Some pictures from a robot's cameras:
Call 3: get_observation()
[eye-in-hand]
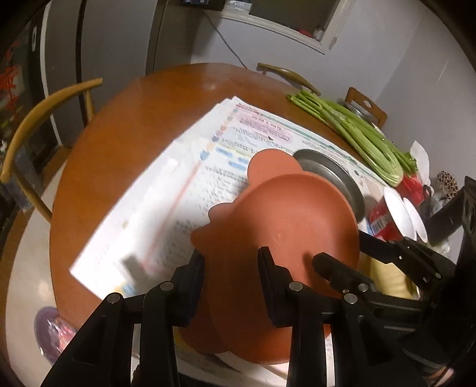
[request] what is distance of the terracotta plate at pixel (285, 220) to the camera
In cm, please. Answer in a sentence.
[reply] It's roughly 15 cm from the lens.
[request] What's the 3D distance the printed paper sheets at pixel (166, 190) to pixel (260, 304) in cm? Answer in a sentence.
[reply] That's roughly 13 cm.
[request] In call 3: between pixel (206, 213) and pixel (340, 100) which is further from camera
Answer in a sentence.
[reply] I think pixel (340, 100).
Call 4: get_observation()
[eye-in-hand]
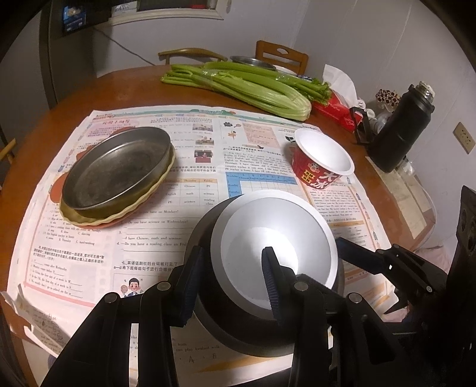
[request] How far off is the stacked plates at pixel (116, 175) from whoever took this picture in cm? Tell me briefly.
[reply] 17 cm from the camera.
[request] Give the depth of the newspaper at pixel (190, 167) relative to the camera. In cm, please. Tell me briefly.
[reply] 24 cm or so.
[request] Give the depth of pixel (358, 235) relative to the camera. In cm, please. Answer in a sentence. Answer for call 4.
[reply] That's 23 cm.
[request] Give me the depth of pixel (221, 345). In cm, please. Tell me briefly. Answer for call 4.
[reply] Roughly 13 cm from the viewpoint.
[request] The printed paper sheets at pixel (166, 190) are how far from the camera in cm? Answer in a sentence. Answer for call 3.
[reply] Its depth is about 17 cm.
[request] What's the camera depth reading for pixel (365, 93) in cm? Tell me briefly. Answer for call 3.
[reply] Close to 103 cm.
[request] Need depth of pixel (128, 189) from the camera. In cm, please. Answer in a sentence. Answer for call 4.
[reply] Its depth is about 13 cm.
